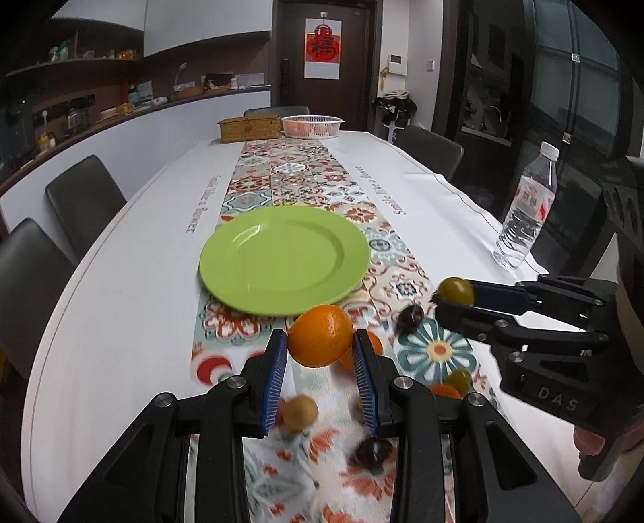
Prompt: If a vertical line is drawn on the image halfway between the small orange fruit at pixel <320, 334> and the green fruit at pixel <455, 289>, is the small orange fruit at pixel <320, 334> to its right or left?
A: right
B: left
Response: B: left

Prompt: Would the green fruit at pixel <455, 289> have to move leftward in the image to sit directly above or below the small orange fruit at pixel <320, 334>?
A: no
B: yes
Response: B: yes

